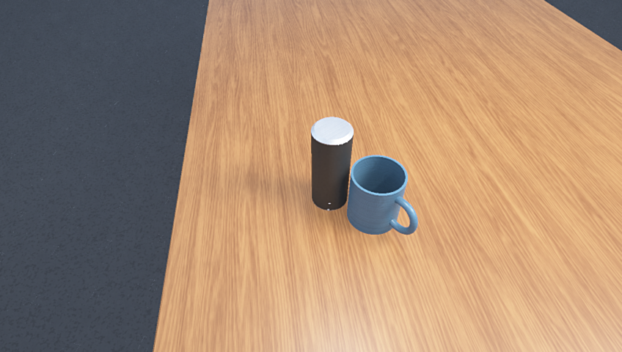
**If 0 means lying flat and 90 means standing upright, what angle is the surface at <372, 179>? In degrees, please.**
90

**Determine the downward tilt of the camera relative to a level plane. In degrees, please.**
46

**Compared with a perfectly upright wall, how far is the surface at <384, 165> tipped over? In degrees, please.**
0

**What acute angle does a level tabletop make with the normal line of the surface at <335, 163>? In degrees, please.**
0

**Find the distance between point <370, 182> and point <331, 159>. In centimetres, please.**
10

